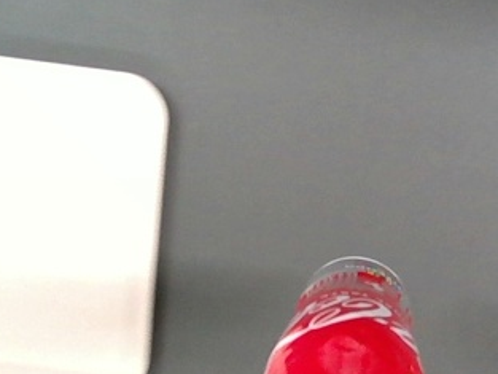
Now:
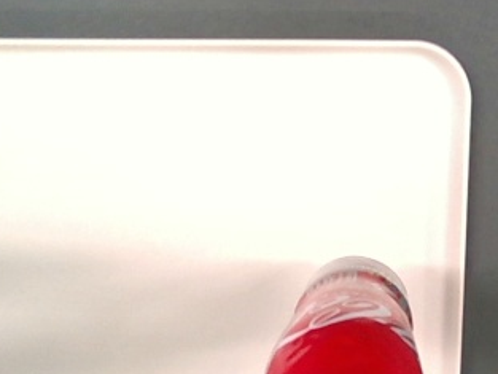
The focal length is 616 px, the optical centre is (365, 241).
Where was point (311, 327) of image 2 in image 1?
moved
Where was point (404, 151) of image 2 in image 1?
[88, 171]
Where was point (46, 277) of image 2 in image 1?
out of view
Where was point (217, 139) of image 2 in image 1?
out of view
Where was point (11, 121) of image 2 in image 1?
out of view
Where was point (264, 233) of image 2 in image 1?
out of view
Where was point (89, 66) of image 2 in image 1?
out of view
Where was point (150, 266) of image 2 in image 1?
out of view
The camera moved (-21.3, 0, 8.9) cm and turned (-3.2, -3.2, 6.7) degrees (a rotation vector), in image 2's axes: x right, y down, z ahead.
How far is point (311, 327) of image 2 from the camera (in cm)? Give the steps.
Match in image 1: it moved, so can't triangulate
Depth by eye ≈ 18.4 cm
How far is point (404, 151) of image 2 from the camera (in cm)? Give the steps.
Match in image 1: (88, 171)
Lens distortion: small
With the camera's turn undone = (88, 171) rotated by (3.2, 3.2, -6.7) degrees = (119, 168)
Shift in x = 119 - 404 = -285 px
Pixels from centre = 119 - 365 = -246 px
Depth = (focal length × move right - pixels from centre × move ahead) / shift = (616 × (-21.3) - (-246) × 8.9) / (-285) = (-13120.8 - (-2189.4)) / (-285) = -10931.4 / (-285) = 38.4 cm
